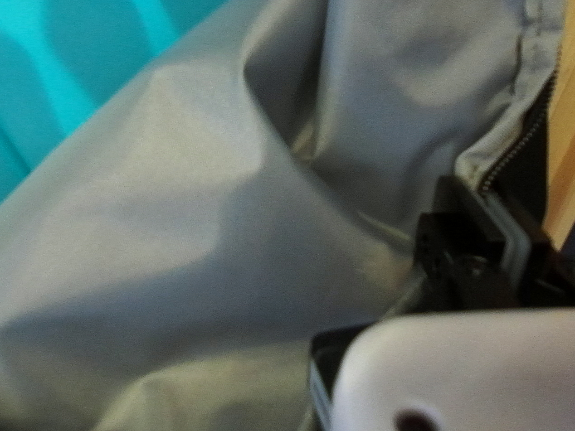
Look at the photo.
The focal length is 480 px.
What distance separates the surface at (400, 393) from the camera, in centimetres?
The camera is 7.6 centimetres from the surface at (400, 393).
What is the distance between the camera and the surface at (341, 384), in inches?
It's about 3.2 inches away.
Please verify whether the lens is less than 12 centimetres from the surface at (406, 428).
yep
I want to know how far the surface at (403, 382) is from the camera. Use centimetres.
7.8 centimetres.
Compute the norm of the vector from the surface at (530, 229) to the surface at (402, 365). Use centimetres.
It's about 6.5 centimetres.
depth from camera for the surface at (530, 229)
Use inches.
Approximately 4.9 inches.
